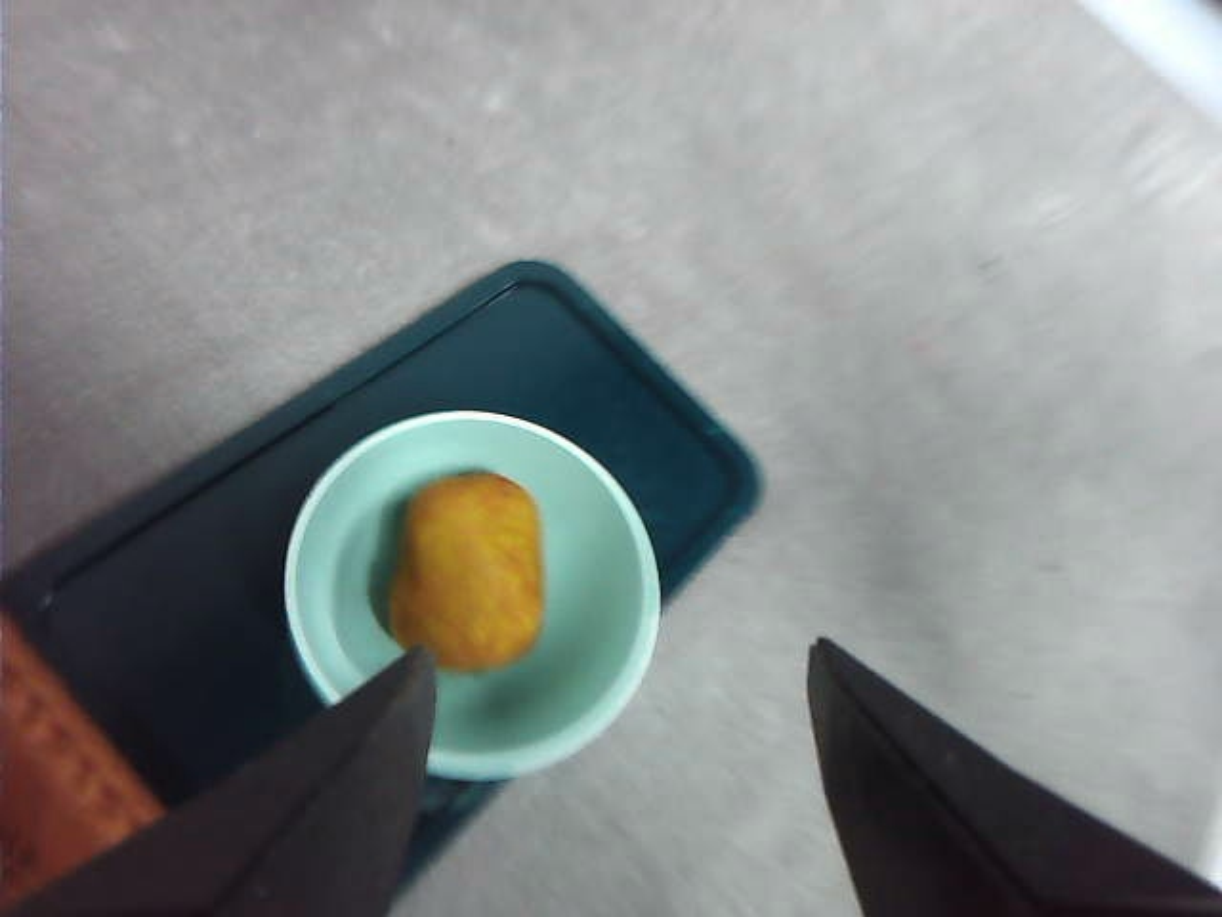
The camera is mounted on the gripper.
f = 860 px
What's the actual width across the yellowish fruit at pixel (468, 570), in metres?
About 0.053 m, judging by the image.

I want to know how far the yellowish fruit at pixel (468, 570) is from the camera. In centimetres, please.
It's roughly 30.1 cm from the lens.

